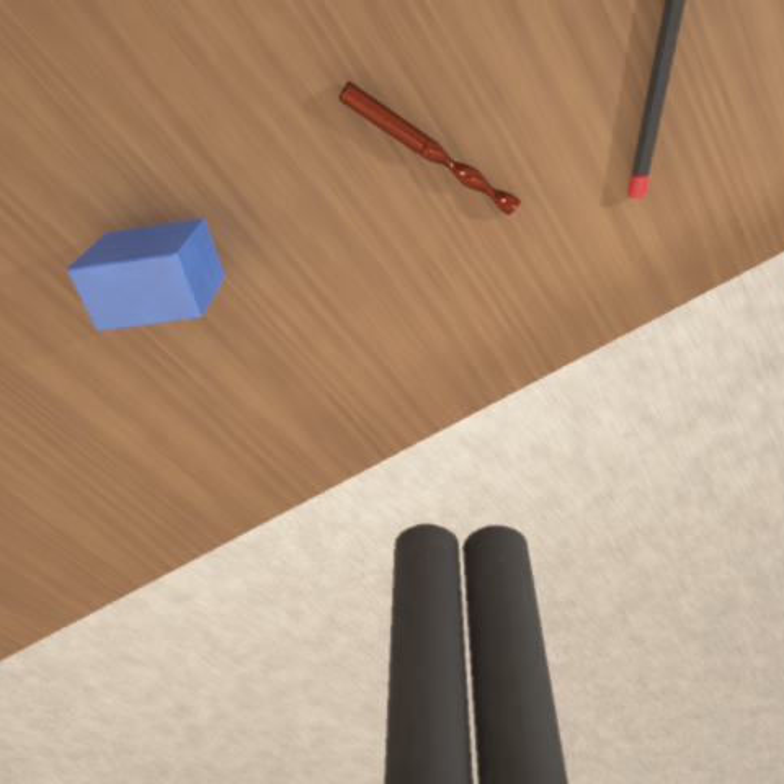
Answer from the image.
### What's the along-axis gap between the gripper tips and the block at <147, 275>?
~19.9 cm

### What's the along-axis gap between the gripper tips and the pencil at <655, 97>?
~24.4 cm

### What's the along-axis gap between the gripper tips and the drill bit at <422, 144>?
~24.2 cm

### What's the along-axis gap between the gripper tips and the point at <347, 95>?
~24.2 cm

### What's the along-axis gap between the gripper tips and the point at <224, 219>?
~25.0 cm

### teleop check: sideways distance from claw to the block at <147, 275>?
14.0 cm to the left

